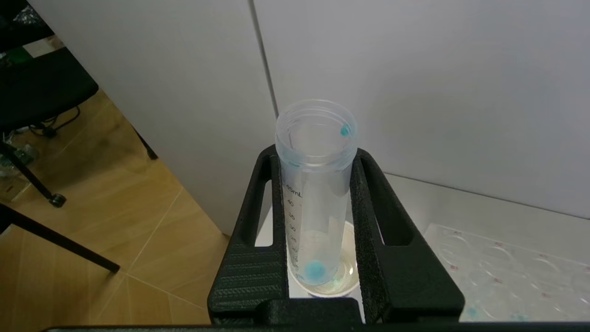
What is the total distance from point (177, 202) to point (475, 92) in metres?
1.389

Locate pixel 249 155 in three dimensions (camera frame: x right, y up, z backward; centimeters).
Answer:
(-8.5, 1.6, -59.8)

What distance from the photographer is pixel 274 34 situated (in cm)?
32.1

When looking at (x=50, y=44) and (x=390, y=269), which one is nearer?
(x=390, y=269)

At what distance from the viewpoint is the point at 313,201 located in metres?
0.122

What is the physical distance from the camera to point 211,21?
1.132 ft

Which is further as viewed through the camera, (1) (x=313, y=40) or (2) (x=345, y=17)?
(1) (x=313, y=40)

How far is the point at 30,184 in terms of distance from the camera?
167.2 centimetres

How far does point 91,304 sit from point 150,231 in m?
0.353

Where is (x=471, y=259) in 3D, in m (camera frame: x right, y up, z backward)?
(0.206, -0.110, -0.339)

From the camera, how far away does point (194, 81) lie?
462 mm

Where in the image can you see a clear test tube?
(315, 193)

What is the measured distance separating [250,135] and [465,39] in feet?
1.180

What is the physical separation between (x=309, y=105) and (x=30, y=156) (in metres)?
2.307

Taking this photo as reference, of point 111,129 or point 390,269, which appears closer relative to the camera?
point 390,269

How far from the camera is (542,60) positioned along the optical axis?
23.3 cm

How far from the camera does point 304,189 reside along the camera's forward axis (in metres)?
0.118

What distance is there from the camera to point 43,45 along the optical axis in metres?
1.670
